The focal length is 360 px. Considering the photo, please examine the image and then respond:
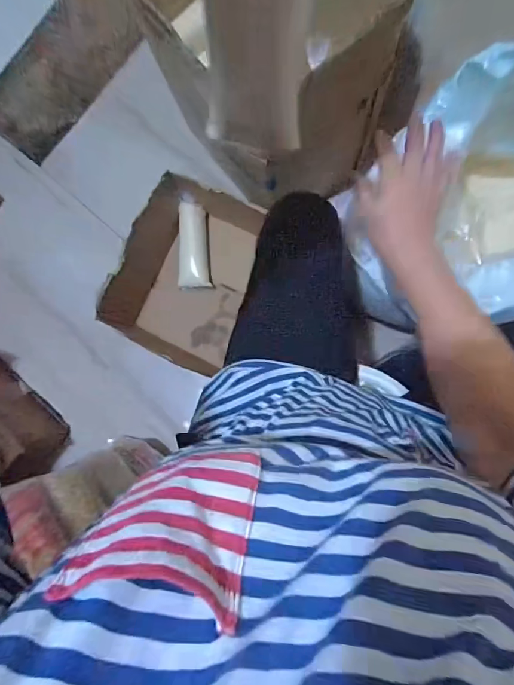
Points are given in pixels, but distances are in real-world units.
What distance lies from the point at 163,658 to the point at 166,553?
1.48 inches

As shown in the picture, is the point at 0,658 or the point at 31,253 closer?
the point at 0,658

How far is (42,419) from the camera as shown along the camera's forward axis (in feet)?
2.686

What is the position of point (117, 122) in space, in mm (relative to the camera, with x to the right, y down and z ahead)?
(-384, -605, 1005)

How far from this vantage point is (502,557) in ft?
0.588

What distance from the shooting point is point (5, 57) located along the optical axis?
775mm

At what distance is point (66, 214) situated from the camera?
100.3 cm

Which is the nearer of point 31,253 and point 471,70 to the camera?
point 471,70

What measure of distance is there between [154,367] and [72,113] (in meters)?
0.692

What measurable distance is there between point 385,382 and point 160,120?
0.973 metres

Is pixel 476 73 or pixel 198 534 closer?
pixel 198 534

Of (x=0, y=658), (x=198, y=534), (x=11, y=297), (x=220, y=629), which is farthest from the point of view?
(x=11, y=297)

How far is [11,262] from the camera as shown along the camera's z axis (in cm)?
92.2

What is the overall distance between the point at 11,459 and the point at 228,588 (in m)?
0.784

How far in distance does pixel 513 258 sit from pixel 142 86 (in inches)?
39.83

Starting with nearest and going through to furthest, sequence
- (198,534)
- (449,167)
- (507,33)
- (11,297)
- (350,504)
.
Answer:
1. (198,534)
2. (350,504)
3. (449,167)
4. (507,33)
5. (11,297)

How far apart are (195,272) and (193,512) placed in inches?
28.44

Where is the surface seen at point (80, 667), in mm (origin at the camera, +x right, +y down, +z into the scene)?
(-67, 123, 138)

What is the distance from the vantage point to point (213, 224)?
0.887m

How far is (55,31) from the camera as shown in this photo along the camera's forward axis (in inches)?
32.64

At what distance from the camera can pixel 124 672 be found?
0.466 feet

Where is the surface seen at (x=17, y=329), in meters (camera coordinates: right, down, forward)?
(-0.618, -0.035, 0.941)

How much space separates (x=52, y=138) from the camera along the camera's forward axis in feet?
3.075
